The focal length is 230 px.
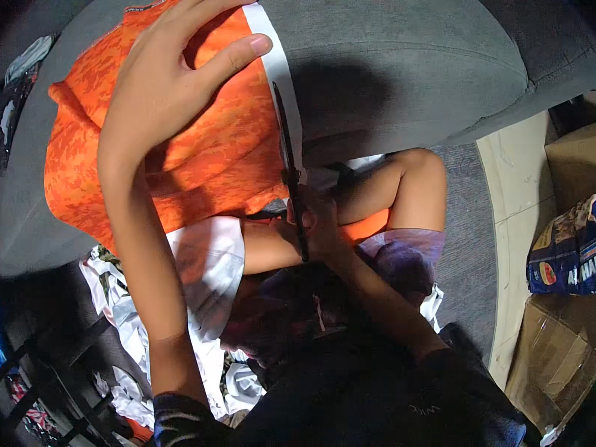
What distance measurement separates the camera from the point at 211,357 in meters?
0.482

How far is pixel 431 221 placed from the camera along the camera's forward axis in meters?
0.387

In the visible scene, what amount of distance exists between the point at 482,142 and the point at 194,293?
0.857m

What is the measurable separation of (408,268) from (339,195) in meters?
0.201

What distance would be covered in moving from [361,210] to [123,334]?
676 mm

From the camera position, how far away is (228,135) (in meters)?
0.172

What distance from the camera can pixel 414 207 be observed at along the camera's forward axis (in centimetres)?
39.5

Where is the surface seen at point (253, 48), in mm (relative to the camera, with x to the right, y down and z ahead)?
(-28, -108, 109)

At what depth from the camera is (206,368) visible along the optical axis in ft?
1.560

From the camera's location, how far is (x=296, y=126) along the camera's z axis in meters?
0.171

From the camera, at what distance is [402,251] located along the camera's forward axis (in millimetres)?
397

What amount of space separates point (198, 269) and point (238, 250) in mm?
80

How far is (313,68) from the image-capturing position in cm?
13.3

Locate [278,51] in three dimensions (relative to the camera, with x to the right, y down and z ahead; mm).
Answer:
(-14, -115, 121)

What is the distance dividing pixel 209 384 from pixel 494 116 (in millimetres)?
852

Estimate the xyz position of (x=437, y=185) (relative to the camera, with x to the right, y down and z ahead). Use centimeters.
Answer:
(27.1, -7.5, 38.2)

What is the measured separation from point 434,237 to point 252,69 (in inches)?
16.27

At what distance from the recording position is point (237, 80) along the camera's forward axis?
127 millimetres
